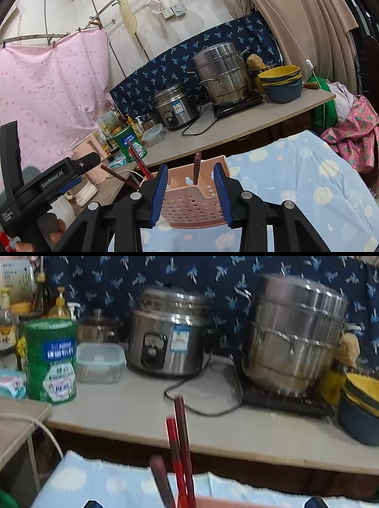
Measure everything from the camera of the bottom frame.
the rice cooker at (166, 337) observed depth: 772 mm
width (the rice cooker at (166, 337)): 222 mm
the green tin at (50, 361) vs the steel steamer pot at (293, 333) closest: the green tin
